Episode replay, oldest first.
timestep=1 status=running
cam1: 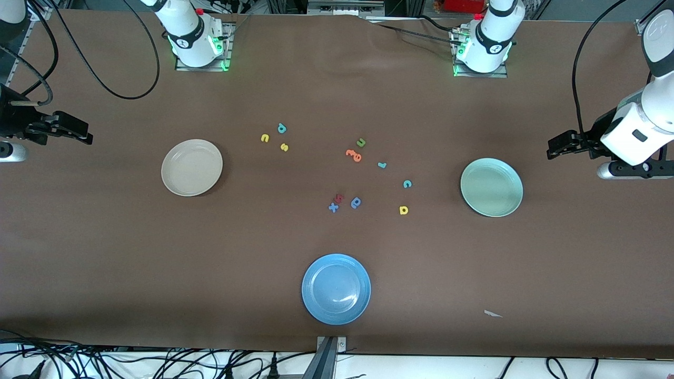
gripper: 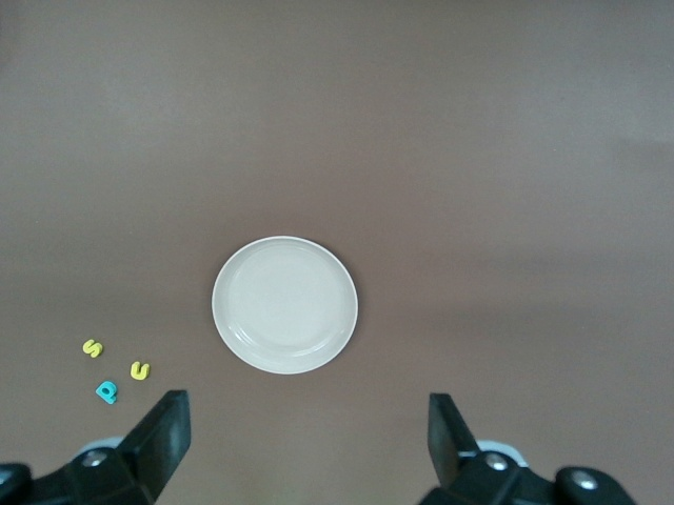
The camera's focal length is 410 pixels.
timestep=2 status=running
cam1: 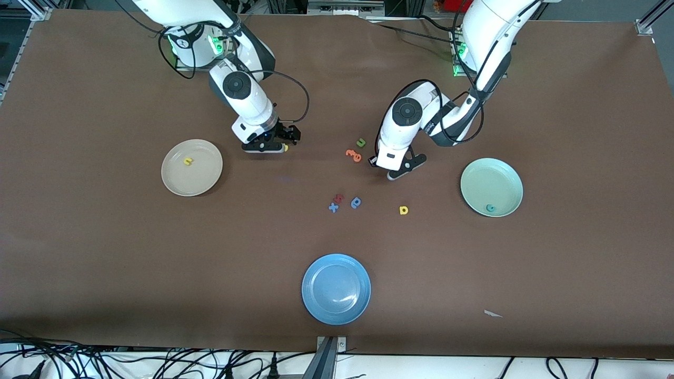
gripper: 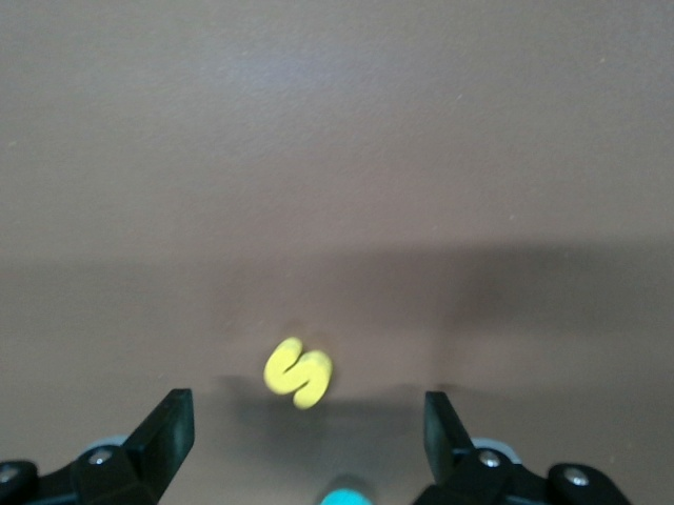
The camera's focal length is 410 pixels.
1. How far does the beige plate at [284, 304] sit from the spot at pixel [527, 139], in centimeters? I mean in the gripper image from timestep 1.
39.2 cm.
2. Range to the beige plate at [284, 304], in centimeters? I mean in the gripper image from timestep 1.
57.6 cm.
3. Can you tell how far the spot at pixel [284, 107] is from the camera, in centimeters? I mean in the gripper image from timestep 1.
52.2 cm.
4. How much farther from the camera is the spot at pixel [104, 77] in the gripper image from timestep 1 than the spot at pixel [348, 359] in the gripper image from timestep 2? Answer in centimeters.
36.2 cm.
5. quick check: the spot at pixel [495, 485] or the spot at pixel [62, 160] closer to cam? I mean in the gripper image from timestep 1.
The spot at pixel [495, 485].
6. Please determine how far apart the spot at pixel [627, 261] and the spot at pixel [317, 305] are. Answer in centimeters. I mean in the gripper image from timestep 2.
10.9 cm.
